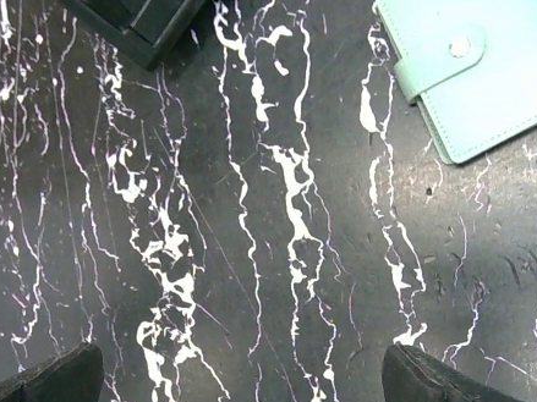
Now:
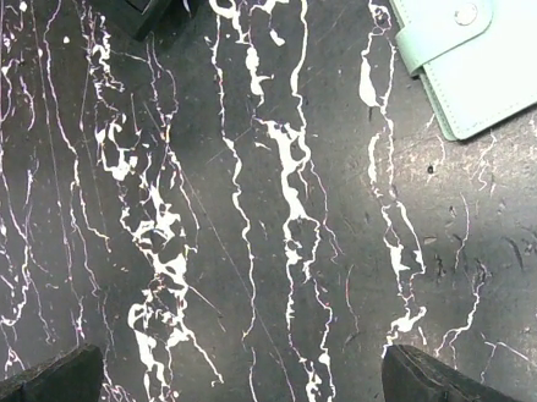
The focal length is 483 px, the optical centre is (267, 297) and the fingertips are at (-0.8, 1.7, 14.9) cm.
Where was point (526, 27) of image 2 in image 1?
[516, 59]
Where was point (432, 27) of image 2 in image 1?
[428, 58]
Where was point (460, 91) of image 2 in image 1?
[456, 117]
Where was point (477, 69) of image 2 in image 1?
[471, 97]
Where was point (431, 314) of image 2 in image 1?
[431, 330]
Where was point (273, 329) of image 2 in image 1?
[278, 345]
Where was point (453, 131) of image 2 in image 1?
[449, 155]
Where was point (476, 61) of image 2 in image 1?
[470, 90]
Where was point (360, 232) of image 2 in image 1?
[362, 251]
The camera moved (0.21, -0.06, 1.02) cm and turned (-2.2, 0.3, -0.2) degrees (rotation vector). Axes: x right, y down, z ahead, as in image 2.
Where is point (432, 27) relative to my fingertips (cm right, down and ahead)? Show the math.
Match in image 1: (428, 58)
Lens distortion: small
Corrected for the turn = (428, 58) rotated by (2.2, -0.3, 0.2) degrees = (429, 35)
Disparity in y = 35 - 27 = 8 px, too small to triangulate
Depth: about 23.7 cm
Right of the camera: about 8.2 cm
Down from the camera: about -13.5 cm
Offset = (right, down, depth) - fingertips = (8.2, -13.5, 23.7) - (-0.8, 1.7, 14.9) = (9.0, -15.2, 8.8) cm
Between the fingers? no
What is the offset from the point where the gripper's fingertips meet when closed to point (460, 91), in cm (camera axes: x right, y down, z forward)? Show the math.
Match in image 1: (456, 117)
Lens distortion: small
Corrected for the turn = (456, 117) rotated by (2.2, -0.3, 0.2) degrees = (457, 97)
Disparity in y = 97 - 91 = 6 px, too small to triangulate
Depth: about 23.9 cm
Right of the camera: about 9.7 cm
Down from the camera: about -10.4 cm
Offset = (right, down, depth) - fingertips = (9.7, -10.4, 23.9) - (-0.8, 1.7, 14.9) = (10.5, -12.1, 9.0) cm
Between the fingers? no
